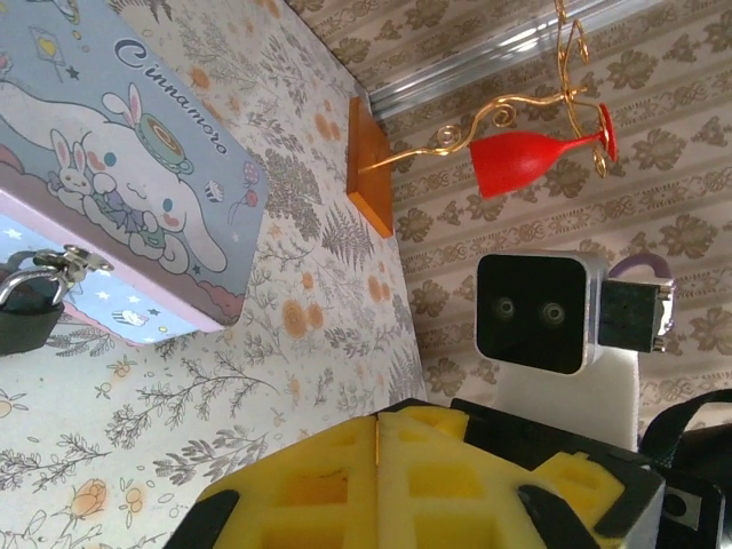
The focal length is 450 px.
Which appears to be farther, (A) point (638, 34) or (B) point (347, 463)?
(A) point (638, 34)

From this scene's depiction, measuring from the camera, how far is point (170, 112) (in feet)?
0.823

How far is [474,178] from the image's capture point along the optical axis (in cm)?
79.9

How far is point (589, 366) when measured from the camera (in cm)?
15.2

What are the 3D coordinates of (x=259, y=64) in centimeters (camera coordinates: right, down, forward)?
(-12.7, -24.1, 50.6)

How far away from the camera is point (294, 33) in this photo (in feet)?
2.024

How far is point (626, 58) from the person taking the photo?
0.715m

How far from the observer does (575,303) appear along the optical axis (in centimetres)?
14.7

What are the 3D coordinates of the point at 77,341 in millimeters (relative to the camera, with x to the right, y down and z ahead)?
(-164, 37, 248)

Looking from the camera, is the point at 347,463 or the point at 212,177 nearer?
the point at 347,463

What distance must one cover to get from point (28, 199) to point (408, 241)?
70.0 cm

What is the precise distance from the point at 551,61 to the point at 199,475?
81.2 centimetres

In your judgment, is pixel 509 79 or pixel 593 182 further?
pixel 509 79

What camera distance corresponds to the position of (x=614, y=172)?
703mm

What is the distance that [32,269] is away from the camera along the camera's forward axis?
0.195m

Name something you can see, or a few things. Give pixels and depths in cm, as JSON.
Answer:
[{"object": "padlock", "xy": [24, 311], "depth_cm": 20.2}, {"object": "pastel-blue tin", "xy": [127, 149], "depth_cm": 21.9}]

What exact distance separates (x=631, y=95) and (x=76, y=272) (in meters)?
0.799

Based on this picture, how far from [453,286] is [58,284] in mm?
654
